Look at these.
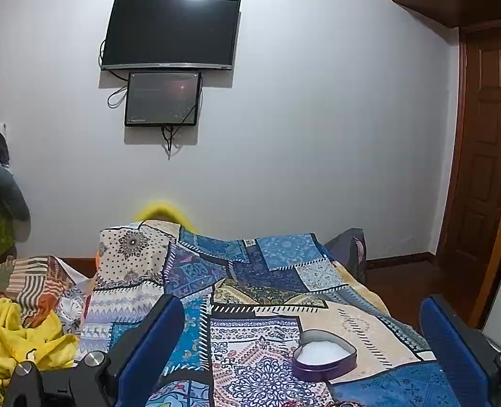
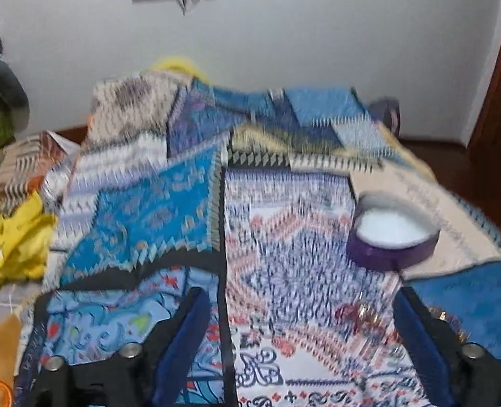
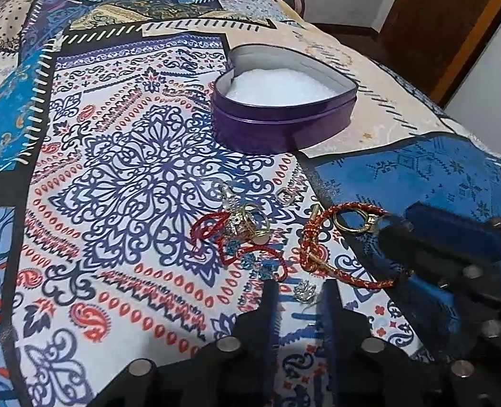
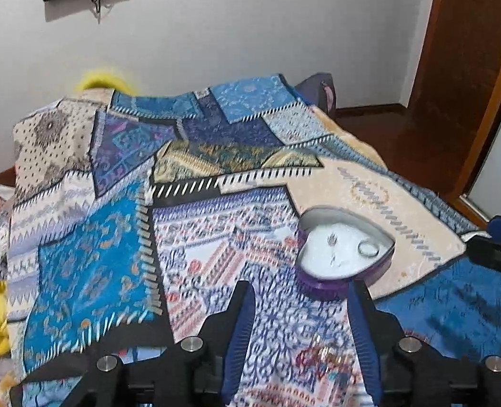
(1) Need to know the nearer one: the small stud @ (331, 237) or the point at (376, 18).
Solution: The small stud @ (331, 237)
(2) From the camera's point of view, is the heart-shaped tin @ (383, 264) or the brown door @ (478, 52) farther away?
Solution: The brown door
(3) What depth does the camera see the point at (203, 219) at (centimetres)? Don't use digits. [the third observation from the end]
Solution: Thirty-two centimetres
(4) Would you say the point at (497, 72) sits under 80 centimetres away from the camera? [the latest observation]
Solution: Nope
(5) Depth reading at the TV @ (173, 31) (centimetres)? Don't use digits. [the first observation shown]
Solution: One hundred thirty-three centimetres
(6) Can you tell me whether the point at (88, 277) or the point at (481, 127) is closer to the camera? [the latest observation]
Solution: The point at (88, 277)
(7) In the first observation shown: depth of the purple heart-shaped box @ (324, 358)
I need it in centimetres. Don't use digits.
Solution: Forty centimetres
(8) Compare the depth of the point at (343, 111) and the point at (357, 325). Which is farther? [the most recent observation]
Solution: The point at (343, 111)
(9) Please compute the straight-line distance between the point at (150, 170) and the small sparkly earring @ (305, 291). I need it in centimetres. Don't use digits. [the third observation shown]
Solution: Eleven centimetres
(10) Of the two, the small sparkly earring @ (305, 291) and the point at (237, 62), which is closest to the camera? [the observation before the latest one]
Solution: The small sparkly earring @ (305, 291)
